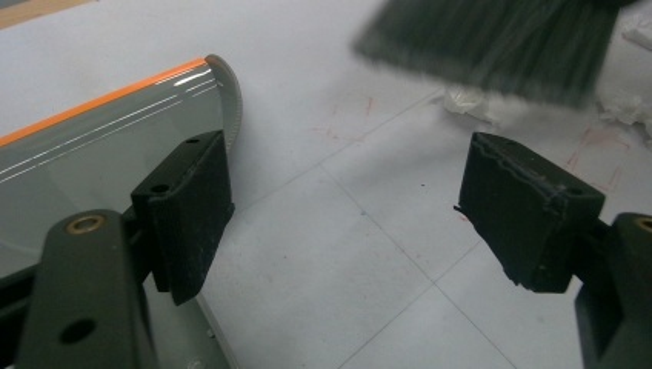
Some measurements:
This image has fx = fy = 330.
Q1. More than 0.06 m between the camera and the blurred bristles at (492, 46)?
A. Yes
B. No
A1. A. Yes

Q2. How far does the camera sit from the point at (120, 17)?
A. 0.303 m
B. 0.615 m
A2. A. 0.303 m

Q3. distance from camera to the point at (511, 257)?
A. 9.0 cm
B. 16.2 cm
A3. A. 9.0 cm

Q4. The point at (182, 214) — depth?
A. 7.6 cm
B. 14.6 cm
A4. A. 7.6 cm

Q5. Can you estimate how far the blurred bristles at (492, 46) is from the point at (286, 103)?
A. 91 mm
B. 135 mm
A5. B. 135 mm

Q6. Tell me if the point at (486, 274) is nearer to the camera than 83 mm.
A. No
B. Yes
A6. A. No

